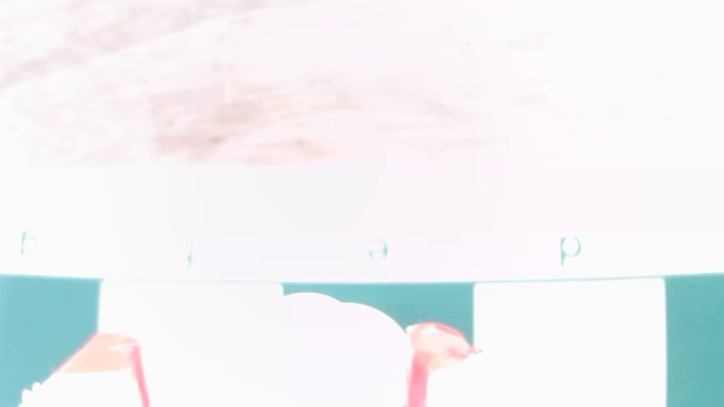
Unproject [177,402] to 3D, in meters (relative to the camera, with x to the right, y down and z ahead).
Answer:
(-0.036, 0.040, 0.153)

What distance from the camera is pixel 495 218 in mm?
158

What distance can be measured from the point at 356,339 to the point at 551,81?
0.219 feet

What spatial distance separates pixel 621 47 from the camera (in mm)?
164

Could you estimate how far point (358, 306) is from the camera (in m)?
0.15

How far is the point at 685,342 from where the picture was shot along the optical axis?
5.79 inches

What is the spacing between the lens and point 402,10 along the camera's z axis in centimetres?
17.1

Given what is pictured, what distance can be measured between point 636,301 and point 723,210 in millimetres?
28

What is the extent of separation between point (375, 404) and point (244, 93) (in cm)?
7.0

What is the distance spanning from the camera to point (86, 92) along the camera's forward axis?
0.17 metres

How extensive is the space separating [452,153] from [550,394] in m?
0.05

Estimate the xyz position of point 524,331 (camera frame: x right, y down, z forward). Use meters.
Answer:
(0.031, 0.025, 0.151)

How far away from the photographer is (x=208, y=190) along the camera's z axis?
0.16 m

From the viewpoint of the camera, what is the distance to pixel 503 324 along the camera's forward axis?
15.2 cm

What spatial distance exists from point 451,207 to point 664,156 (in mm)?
47

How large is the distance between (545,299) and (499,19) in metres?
0.06

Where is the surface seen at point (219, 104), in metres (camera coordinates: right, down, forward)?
(-0.030, -0.021, 0.169)

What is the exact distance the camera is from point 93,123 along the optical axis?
0.561ft
